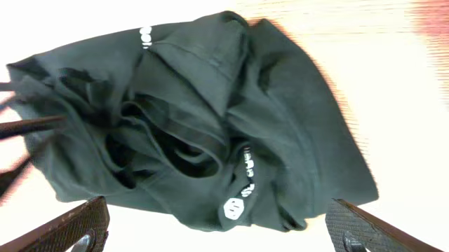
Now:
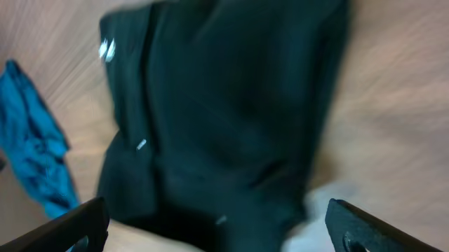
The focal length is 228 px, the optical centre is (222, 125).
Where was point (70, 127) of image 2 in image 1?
out of view
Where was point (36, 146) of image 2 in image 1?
out of view
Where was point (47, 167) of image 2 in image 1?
out of view
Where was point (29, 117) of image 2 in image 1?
out of view
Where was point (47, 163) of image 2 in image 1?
out of view
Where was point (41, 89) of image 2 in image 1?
out of view
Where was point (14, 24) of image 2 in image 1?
out of view
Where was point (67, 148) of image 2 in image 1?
out of view
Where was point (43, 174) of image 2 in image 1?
out of view
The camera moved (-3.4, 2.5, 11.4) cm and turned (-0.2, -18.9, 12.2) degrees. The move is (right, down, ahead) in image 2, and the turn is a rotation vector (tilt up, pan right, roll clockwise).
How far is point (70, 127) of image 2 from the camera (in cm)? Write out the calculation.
In image 1: out of view, so can't triangulate
Estimated depth ≈ 42.0 cm
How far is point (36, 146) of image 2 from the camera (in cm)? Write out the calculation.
In image 1: out of view, so can't triangulate
Estimated depth ≈ 49.4 cm
